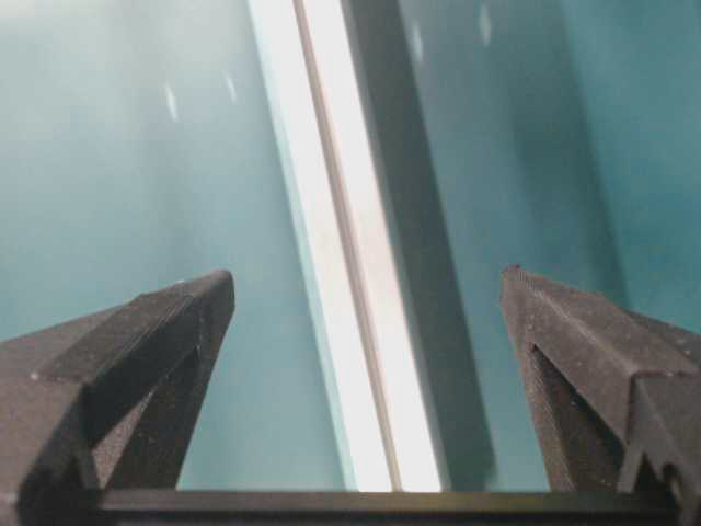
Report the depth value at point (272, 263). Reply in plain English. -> The depth of point (272, 263) is 13.0 inches.
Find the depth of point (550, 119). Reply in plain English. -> The picture puts point (550, 119) at a depth of 12.3 inches.
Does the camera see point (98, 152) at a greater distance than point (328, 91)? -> Yes.
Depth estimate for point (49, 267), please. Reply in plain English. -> Seen from the camera, point (49, 267) lies at a depth of 13.5 inches.
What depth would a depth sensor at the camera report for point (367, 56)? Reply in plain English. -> Point (367, 56) sits 12.8 inches from the camera.
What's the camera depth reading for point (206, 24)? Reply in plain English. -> From the viewpoint of this photo, point (206, 24) is 13.4 inches away.
